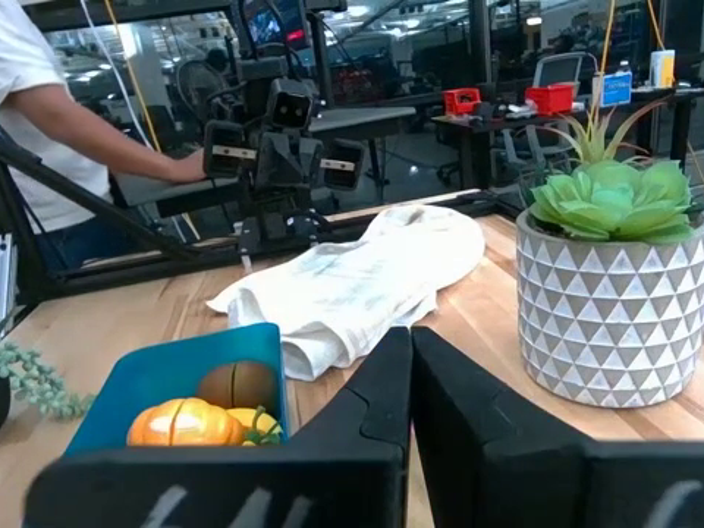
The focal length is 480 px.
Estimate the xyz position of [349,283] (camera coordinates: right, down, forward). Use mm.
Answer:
(-2, 23, 554)

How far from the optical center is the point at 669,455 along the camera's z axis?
34 millimetres

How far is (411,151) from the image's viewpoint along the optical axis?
12.100 feet

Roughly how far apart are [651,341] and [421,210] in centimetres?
43.0

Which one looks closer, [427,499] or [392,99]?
[427,499]

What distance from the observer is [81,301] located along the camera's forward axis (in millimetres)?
696

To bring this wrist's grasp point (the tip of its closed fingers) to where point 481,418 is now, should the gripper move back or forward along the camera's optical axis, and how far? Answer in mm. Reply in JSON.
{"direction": "back", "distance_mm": 45}

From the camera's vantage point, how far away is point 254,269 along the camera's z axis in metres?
0.714

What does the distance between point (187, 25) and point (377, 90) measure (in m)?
1.336

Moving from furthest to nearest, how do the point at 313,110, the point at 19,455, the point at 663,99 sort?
the point at 663,99 > the point at 313,110 > the point at 19,455

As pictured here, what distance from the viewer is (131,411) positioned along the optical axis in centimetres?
35.6

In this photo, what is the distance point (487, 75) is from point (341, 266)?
10.737 ft

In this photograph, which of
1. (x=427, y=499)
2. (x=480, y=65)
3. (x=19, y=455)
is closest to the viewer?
(x=427, y=499)

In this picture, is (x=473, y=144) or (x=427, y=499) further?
(x=473, y=144)

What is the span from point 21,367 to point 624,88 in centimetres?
261.5

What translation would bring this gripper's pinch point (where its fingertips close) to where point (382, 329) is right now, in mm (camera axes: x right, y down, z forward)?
(15, 44, 350)

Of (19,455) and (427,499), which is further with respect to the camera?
(19,455)

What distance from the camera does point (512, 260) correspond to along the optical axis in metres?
0.604

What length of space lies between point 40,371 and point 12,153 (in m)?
0.353

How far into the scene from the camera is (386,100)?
138.02 inches

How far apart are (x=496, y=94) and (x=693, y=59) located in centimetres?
225.6

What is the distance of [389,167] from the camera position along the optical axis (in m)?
3.709

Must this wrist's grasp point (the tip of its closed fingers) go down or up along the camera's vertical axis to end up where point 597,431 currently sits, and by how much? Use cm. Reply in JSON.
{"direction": "down", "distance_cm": 9.5}

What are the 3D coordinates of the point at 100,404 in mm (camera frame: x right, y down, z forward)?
(-168, 93, 322)

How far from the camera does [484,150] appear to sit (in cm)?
308.5

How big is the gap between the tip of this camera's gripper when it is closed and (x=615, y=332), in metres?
0.254

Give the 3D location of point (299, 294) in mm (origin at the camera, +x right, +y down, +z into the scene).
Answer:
(-57, 33, 530)
